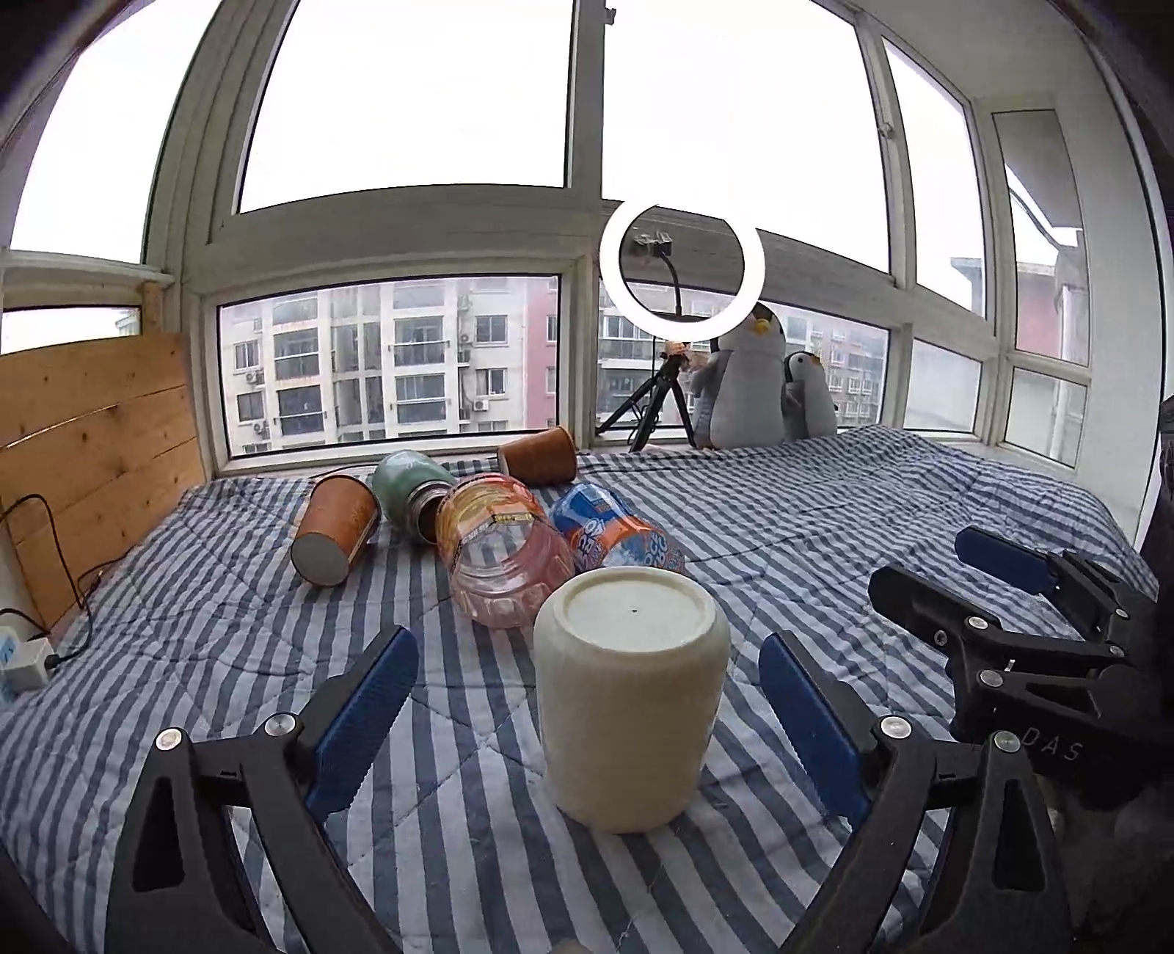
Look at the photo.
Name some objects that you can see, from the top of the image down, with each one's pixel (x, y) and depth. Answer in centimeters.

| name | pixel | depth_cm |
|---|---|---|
| black tripod | [665, 380] | 71.7 |
| penguin plush toy | [739, 390] | 77.0 |
| penguin plush toy | [809, 410] | 83.4 |
| brown paper cup | [549, 456] | 54.3 |
| green jar | [409, 487] | 38.8 |
| brown paper cup | [342, 512] | 33.4 |
| clear pink plastic jar | [502, 555] | 27.3 |
| white ceramic jar | [630, 663] | 12.7 |

